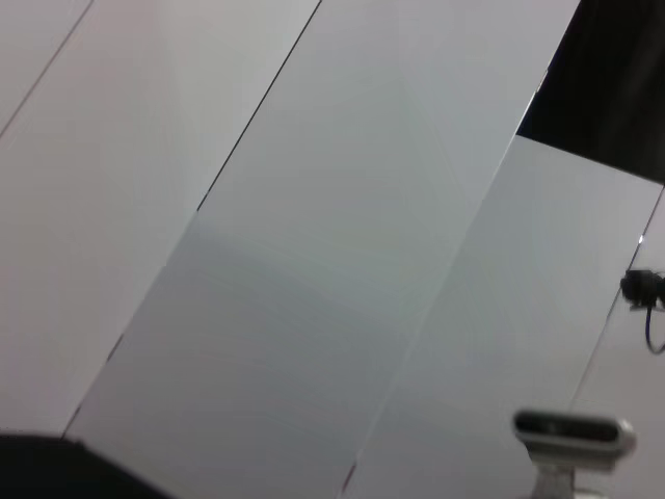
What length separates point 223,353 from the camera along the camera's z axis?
960 mm

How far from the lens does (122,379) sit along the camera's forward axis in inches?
37.09

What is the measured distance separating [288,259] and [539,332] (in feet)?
1.33

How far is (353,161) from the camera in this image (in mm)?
1044

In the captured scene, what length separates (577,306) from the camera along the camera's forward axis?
3.277 ft

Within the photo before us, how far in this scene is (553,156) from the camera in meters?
1.06

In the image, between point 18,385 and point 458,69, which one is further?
point 458,69

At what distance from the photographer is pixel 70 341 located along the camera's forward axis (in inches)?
33.64

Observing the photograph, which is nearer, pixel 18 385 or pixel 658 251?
pixel 18 385

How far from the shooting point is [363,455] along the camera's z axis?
3.046 ft

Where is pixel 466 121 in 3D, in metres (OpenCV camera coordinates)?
(0.236, -0.221, 1.068)

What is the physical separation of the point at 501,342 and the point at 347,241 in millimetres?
284

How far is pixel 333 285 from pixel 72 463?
17.19 inches

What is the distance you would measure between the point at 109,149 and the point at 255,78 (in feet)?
1.05

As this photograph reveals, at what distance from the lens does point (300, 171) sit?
1.04 meters

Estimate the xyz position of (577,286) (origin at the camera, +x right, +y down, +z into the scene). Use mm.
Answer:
(397, 54, 1007)

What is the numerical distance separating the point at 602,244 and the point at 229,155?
62.2cm

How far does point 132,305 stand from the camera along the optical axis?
961 millimetres

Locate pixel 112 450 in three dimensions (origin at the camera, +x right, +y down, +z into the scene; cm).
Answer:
(-30.3, 28.3, 91.1)

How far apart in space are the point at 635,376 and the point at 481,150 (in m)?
0.43
